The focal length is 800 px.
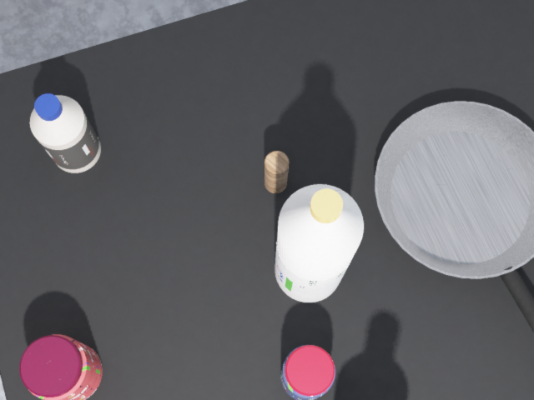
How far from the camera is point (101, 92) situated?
43.75 inches

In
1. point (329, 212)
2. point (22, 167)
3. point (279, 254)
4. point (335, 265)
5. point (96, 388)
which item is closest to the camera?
point (329, 212)

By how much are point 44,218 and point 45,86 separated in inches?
7.55

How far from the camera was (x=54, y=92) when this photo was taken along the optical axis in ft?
3.643

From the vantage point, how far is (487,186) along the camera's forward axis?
1072 millimetres

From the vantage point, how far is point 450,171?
1.077 meters

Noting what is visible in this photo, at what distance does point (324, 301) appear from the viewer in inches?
40.60

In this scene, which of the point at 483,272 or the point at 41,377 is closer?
the point at 41,377

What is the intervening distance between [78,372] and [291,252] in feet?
0.938

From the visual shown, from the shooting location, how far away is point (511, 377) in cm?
100.6

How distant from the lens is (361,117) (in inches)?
43.42

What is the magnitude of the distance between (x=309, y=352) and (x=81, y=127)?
389mm

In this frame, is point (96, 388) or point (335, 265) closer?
point (335, 265)

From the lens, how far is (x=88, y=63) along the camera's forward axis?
44.22 inches

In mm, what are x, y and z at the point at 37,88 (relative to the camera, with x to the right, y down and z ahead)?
(-319, -155, 1112)

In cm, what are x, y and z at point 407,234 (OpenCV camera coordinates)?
(18.5, 4.6, 105.3)

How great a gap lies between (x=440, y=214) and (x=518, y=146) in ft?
0.464

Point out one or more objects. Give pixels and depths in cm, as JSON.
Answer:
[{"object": "bottle", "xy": [316, 241], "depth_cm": 78.0}]
